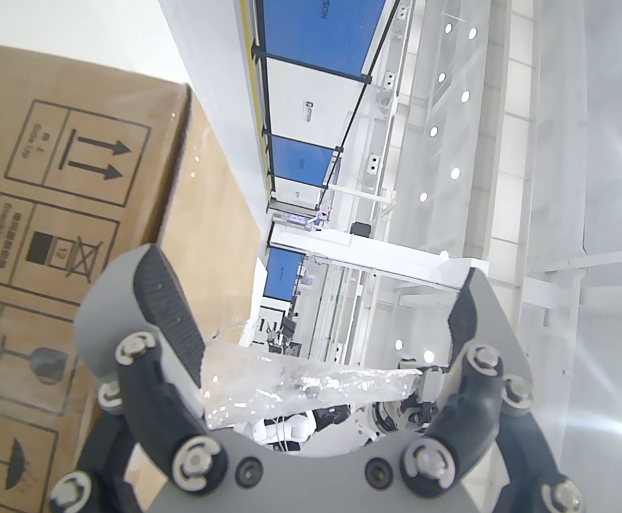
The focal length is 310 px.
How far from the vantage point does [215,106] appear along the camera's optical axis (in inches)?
92.76

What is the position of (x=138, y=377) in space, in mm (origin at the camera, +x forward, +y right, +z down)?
(68, -39, 27)

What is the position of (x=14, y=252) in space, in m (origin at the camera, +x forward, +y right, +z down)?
(0.108, -0.109, -0.001)

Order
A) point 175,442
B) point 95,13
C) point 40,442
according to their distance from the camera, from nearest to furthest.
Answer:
1. point 175,442
2. point 40,442
3. point 95,13

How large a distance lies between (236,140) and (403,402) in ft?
10.67

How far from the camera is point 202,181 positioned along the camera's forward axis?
0.15 metres

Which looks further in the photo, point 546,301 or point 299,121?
point 546,301

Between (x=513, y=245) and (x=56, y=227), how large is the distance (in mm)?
9652

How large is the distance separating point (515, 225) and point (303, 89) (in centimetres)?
740.3

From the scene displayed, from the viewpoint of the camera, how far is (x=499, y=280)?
7.99 metres

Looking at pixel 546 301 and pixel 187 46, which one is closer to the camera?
pixel 187 46

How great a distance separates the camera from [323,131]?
12.851ft

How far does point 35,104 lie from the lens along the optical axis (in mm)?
114

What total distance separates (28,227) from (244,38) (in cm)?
302.9

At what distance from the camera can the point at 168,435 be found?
0.216 ft

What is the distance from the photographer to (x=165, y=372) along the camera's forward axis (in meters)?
0.07

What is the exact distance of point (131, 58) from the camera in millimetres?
310

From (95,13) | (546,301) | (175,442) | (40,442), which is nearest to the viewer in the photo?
(175,442)

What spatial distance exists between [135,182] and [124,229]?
1.8cm

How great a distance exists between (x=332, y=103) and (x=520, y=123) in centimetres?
737.7

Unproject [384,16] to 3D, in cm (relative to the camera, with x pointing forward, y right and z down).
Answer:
(227.6, 55.8, -183.9)

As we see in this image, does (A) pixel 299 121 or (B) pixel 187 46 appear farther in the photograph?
(A) pixel 299 121

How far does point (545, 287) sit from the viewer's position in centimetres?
782.5
